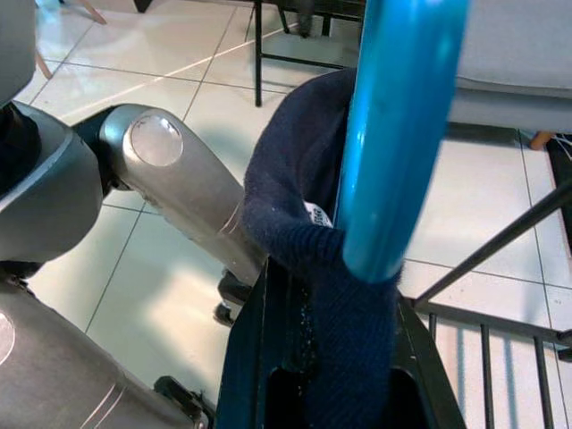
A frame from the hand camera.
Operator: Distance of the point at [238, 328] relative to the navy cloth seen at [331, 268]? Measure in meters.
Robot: Straight line: 0.025 m.
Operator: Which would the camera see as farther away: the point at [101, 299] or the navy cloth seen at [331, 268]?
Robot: Looks like the point at [101, 299].
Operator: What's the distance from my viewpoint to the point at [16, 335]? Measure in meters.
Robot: The camera is 0.259 m from the point at [16, 335].
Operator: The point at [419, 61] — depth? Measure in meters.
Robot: Somewhere near 0.061 m.
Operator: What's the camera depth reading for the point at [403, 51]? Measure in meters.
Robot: 0.061 m or so.
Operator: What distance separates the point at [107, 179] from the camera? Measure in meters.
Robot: It's roughly 0.350 m from the lens.
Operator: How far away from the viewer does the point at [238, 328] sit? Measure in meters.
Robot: I'd estimate 0.073 m.
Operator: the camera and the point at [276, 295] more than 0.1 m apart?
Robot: nope
